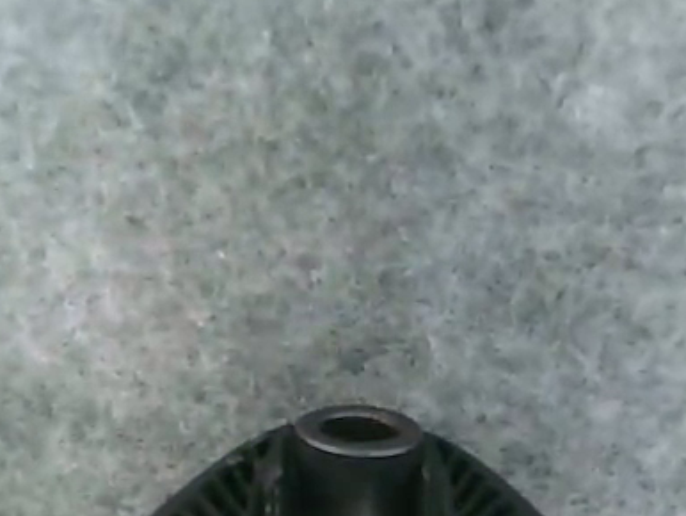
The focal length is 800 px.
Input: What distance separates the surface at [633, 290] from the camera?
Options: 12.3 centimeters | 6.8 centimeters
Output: 12.3 centimeters
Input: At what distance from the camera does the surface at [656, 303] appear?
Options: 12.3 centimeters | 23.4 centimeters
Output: 12.3 centimeters
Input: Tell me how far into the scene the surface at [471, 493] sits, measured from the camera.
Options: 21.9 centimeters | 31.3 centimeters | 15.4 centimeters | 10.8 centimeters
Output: 10.8 centimeters
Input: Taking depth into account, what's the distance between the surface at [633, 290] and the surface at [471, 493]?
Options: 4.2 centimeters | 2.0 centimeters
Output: 4.2 centimeters
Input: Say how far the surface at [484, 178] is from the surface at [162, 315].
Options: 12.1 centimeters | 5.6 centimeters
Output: 5.6 centimeters
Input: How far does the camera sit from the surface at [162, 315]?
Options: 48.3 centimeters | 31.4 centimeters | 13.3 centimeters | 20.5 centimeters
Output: 13.3 centimeters
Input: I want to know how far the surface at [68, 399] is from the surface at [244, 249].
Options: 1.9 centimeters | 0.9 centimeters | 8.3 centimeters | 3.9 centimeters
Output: 3.9 centimeters
